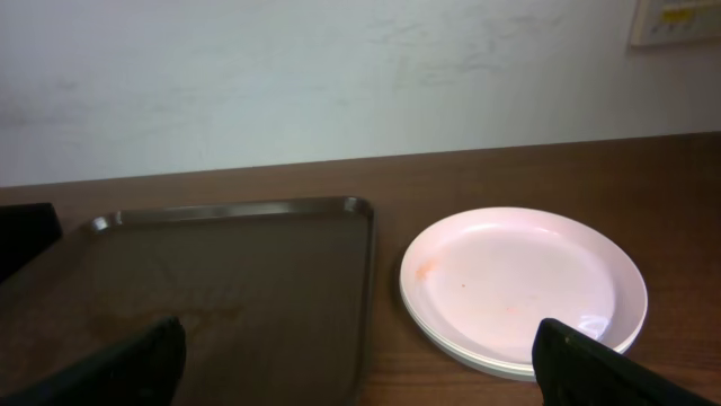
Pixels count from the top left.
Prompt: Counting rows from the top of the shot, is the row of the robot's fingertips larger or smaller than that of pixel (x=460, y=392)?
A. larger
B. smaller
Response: B

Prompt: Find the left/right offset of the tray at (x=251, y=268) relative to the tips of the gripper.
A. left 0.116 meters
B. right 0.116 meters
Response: A

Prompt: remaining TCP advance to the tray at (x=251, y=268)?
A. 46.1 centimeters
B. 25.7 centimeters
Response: B

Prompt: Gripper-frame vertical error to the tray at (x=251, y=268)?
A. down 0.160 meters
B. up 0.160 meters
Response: A

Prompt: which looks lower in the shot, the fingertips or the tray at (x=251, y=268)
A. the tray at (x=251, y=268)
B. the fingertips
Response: B

